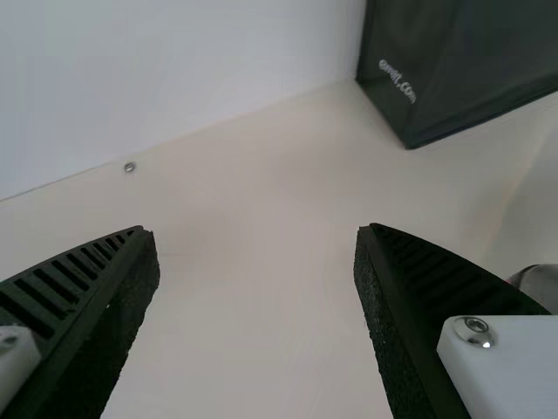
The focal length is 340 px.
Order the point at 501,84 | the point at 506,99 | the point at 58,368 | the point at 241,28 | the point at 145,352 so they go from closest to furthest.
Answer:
the point at 58,368 < the point at 145,352 < the point at 241,28 < the point at 501,84 < the point at 506,99

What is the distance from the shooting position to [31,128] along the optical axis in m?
0.34

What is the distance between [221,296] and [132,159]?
20.9 cm

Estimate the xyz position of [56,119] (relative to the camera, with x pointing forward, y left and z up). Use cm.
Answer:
(34.6, 22.9, 8.7)

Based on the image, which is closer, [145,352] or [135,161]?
[145,352]

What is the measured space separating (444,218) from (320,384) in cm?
20.8

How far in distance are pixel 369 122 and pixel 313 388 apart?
0.989 feet

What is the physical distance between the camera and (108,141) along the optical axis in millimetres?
397

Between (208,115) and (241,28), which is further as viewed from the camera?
(208,115)

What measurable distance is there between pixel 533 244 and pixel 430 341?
34.9cm

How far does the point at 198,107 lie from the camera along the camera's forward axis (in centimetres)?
40.8

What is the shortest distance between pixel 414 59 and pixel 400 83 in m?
0.04

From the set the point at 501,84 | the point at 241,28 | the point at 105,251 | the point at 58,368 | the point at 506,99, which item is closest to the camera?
the point at 58,368

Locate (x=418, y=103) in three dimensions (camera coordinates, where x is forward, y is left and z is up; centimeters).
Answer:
(35.3, -14.6, 10.5)

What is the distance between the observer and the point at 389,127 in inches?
16.33

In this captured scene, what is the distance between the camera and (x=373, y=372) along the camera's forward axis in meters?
0.30

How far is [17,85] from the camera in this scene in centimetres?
30.4

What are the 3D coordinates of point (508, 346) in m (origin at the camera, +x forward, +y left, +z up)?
(0.063, -0.043, -0.027)

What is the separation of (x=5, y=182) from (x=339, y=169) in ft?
1.26

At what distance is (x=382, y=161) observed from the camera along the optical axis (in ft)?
1.29

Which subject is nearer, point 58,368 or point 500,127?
point 58,368

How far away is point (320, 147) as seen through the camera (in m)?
0.41

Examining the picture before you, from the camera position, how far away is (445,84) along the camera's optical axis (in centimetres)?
33.5
